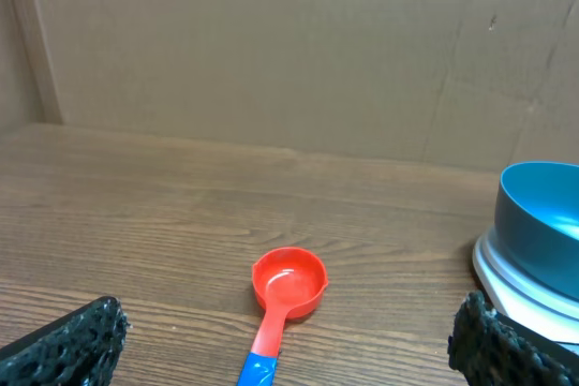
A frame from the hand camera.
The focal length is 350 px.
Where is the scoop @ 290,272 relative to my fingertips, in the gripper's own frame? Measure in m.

left: 0.004 metres, down: 0.136 metres, forward: 0.188 metres

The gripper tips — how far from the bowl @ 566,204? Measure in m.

0.402 metres

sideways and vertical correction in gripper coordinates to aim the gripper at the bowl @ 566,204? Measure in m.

right: 0.292 metres, down: 0.100 metres

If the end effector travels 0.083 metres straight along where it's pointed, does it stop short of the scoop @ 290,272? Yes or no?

yes

